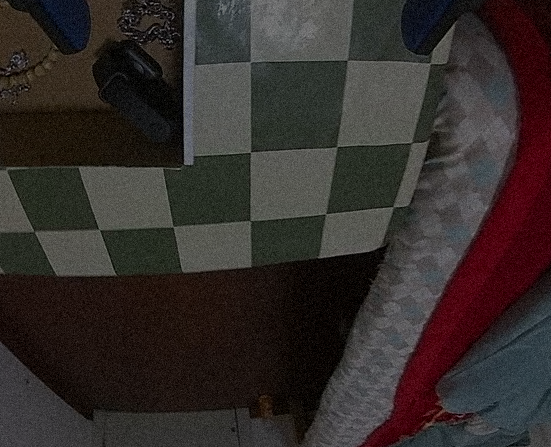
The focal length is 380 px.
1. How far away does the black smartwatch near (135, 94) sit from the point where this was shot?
Estimated at 20.8 centimetres.
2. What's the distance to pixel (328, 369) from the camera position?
Roughly 181.0 centimetres.
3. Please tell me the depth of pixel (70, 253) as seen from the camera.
36.4 centimetres, roughly.
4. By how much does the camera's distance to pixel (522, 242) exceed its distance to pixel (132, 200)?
Looks like 8.3 centimetres.
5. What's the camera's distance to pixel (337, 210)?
37.9 centimetres from the camera.
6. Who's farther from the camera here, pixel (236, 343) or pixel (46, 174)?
Pixel (236, 343) is deeper.
